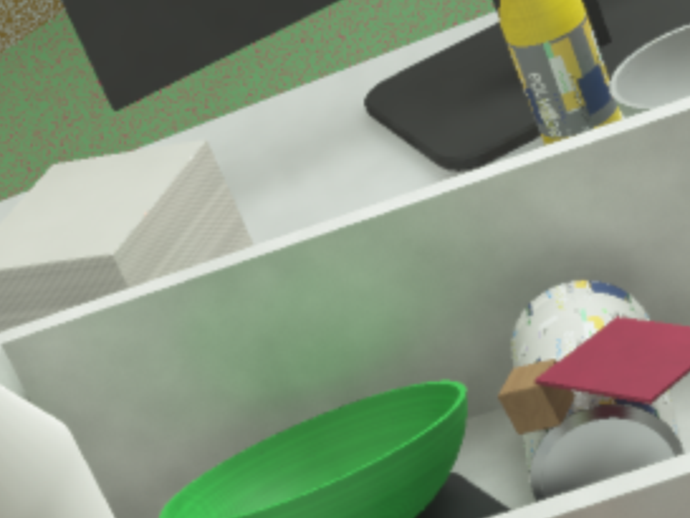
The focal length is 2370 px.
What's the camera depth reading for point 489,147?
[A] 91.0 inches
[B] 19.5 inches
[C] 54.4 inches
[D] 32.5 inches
C
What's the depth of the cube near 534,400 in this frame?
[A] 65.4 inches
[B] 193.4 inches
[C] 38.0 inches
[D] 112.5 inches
C
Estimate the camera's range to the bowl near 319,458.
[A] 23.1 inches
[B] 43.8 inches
B
